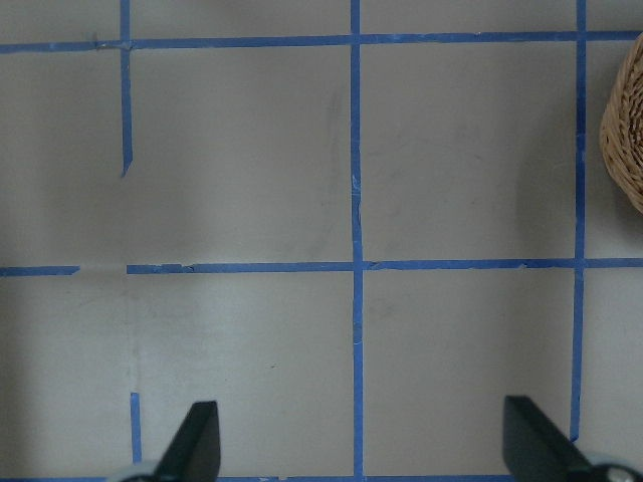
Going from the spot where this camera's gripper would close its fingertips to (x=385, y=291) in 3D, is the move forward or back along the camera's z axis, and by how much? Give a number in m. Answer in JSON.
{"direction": "forward", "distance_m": 0.338}

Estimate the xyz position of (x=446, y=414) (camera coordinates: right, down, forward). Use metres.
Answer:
(0.133, 0.187, 0.505)

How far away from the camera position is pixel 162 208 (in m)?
0.497

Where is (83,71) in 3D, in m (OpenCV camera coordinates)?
(-0.252, -0.178, 0.490)

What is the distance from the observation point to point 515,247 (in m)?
0.494

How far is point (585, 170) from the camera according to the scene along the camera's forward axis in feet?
1.602

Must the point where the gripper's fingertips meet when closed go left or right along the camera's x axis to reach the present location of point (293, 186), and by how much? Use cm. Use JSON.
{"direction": "left", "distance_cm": 4.3}

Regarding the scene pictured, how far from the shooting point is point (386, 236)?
495 mm

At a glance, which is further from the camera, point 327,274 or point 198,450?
point 327,274

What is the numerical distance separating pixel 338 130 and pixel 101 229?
0.273 metres

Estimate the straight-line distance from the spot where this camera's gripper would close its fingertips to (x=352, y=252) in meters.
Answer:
0.340

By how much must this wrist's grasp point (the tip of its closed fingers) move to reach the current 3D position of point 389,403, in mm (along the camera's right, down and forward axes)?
(59, 118, 345)

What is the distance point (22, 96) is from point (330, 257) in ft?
1.207

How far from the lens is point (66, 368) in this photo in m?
0.509

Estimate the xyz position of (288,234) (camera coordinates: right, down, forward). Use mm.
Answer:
(-37, -7, 497)

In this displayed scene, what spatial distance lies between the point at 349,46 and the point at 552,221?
0.281 meters

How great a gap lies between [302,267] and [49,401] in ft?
1.037

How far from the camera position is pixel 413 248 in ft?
1.626

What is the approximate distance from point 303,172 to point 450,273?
0.620 ft

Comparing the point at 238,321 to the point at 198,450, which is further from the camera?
the point at 238,321

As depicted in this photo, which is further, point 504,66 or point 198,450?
point 504,66

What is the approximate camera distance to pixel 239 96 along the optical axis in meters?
0.489

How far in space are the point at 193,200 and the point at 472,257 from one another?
0.992 feet

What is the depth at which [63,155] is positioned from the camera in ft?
1.626

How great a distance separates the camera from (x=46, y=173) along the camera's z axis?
0.497m
